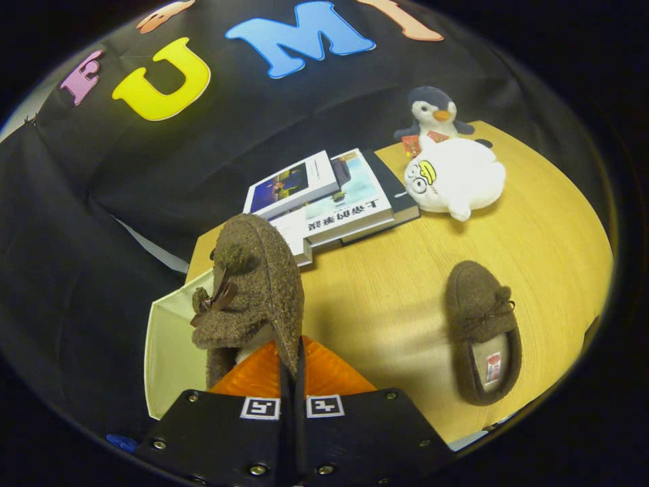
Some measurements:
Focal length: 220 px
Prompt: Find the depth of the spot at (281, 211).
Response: 465 mm

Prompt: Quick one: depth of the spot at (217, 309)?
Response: 125 mm

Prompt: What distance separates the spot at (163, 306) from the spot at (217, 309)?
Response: 319 mm

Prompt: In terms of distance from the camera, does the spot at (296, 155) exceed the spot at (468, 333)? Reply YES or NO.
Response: YES

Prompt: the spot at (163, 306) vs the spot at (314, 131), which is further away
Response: the spot at (314, 131)

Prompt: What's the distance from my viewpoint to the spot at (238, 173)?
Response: 680 mm

